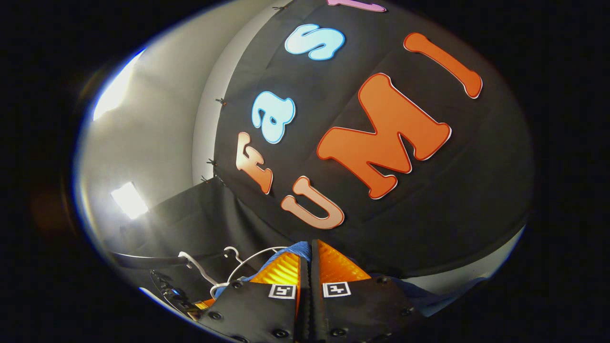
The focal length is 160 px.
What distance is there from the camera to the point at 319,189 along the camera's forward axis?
2.064ft

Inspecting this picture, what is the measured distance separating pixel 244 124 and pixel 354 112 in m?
0.564

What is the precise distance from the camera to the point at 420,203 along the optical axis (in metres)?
0.430

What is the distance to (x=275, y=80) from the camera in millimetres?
523

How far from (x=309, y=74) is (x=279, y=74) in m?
0.148

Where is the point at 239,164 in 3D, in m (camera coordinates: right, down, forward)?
(-0.387, -0.073, 0.828)

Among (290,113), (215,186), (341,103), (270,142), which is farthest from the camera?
(215,186)

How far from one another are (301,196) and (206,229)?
754 millimetres

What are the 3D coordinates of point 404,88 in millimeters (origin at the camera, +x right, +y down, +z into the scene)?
(288, -287, 308)

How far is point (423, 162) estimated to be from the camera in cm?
37.0

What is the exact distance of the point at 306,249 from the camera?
0.115 m

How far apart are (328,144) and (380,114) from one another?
0.705ft

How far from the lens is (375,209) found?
53.8 centimetres

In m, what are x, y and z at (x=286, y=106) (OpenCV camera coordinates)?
(-0.079, -0.309, 0.550)

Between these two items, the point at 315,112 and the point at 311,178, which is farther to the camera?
the point at 311,178

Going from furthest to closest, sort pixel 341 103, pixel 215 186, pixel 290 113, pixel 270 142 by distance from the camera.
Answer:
pixel 215 186 → pixel 270 142 → pixel 290 113 → pixel 341 103

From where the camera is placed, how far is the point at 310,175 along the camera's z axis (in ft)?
2.034

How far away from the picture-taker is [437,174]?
1.165 ft

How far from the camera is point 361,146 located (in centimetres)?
46.1

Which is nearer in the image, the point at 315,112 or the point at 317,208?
the point at 315,112

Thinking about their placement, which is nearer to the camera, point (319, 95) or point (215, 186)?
point (319, 95)

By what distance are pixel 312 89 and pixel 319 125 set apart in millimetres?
155

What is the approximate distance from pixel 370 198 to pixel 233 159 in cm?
78.0
